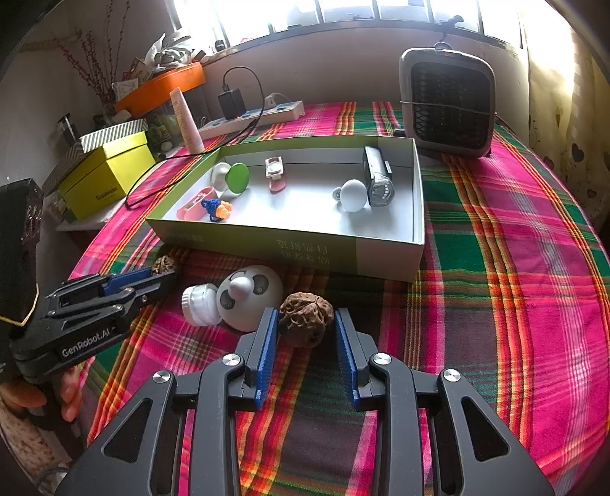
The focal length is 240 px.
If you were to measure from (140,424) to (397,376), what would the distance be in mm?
87

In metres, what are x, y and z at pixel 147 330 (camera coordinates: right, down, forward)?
(-0.126, 0.061, 0.153)

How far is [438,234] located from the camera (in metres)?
0.16

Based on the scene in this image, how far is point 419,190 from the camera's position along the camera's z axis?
0.479 feet

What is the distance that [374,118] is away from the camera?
34.6cm

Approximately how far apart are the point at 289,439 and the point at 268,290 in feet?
0.28

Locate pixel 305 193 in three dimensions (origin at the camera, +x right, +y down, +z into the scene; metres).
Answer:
(0.002, -0.060, 0.220)

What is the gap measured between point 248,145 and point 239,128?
0.758 ft

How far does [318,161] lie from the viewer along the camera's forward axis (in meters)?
0.25

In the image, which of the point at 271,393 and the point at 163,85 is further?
the point at 163,85

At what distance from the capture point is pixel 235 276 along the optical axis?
5.59 inches

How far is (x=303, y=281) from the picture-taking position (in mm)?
156

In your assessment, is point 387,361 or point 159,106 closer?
point 387,361

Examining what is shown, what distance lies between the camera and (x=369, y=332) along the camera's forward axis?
124 millimetres

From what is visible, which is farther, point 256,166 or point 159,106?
point 159,106

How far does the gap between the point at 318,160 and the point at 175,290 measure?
7.88 inches

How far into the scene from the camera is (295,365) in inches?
4.72
